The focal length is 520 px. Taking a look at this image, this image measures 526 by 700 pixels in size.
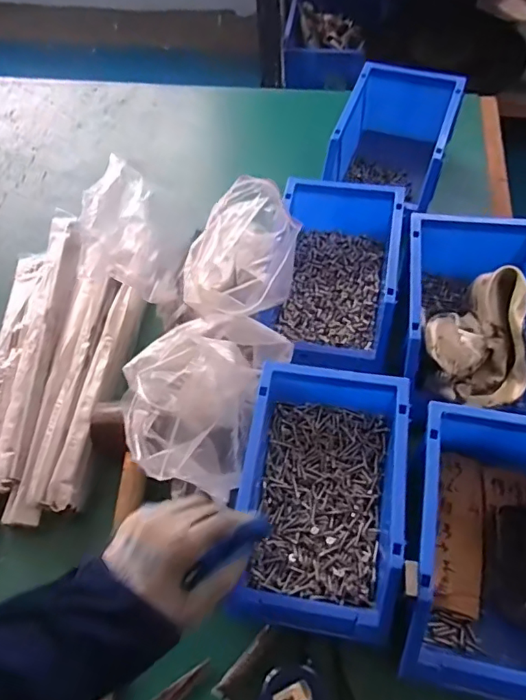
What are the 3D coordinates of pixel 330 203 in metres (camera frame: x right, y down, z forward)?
(0.095, -0.208, 0.734)

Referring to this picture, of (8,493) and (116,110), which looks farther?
(116,110)

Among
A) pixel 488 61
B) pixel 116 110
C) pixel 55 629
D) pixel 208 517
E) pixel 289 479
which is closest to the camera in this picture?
pixel 55 629

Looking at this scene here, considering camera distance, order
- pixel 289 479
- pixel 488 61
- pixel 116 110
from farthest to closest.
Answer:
pixel 488 61
pixel 116 110
pixel 289 479

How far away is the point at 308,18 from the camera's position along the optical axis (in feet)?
6.176

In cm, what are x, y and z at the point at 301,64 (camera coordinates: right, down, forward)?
(13.8, -102.3, 185.3)

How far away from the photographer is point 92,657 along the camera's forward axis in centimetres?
32.9

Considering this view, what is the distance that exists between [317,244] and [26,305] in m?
0.428

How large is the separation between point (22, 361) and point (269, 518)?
374 millimetres

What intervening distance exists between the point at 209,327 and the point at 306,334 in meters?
0.158

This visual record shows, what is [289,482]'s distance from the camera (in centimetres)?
56.6

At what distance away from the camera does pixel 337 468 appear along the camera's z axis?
572 mm

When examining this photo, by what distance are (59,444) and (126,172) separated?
1.222 feet

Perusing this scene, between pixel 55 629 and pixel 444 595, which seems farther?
pixel 444 595

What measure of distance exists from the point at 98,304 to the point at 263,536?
38.3 centimetres

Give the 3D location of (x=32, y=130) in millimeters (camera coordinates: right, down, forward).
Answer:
(-432, -412, 971)

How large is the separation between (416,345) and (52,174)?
701 millimetres

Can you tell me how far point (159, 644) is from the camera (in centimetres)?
34.8

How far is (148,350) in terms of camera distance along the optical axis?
1.964 feet

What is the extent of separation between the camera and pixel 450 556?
0.540 m

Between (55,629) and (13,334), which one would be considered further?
(13,334)

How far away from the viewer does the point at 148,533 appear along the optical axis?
1.178ft

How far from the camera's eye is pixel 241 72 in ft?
8.142
